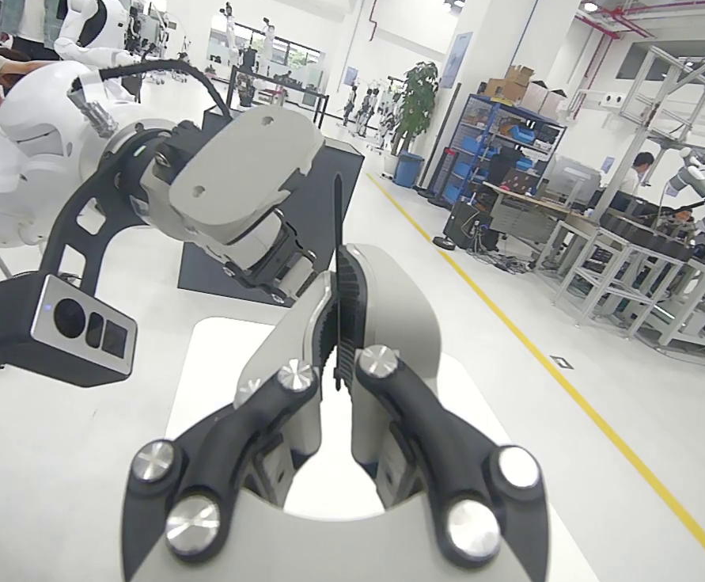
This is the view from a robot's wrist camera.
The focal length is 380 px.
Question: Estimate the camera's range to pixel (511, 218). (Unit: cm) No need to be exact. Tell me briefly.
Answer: Pixel (511, 218) appears at a camera distance of 409 cm.

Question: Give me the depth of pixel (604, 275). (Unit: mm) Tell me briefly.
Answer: The camera is separated from pixel (604, 275) by 3193 mm.

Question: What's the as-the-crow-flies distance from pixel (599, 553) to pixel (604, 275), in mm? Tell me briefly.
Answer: The vector from pixel (599, 553) to pixel (604, 275) has a length of 2417 mm.

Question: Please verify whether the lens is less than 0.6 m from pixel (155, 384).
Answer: no

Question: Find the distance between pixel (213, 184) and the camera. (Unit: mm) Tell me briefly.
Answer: Pixel (213, 184) is at a depth of 169 mm.

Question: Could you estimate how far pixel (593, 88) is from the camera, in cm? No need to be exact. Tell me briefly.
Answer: In this image, the depth of pixel (593, 88) is roughly 556 cm.

